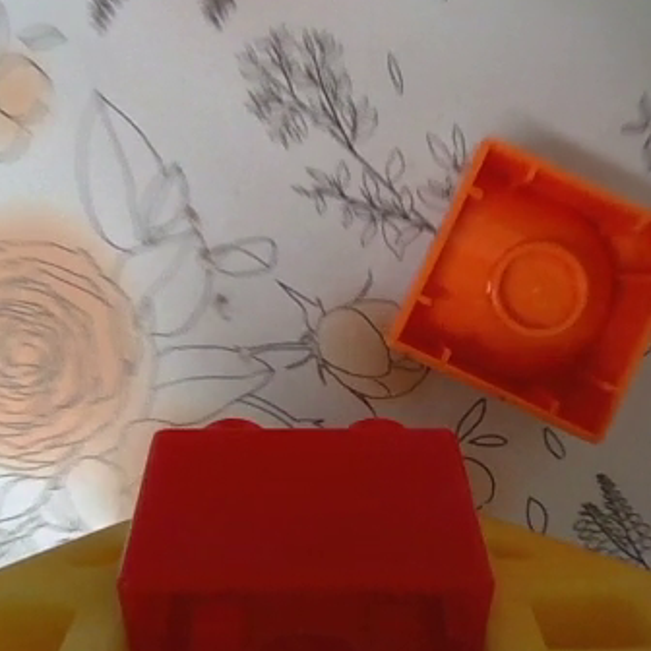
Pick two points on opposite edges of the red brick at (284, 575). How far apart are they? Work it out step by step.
Physical size: about 3.2 cm
Opposite edges: (121, 575), (491, 575)
Size in the image = 491 - 121 = 370 px
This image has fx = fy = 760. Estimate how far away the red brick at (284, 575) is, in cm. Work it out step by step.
Depth = focal length * physical size / size in the image = 760 * 3.2 / 370 = 6.6 cm
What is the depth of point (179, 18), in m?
0.123
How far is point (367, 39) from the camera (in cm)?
12.1
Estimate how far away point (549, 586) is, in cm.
7.1
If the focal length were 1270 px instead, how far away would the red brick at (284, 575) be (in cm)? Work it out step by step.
Depth = focal length * physical size / size in the image = 1270 * 3.2 / 370 = 11.0 cm
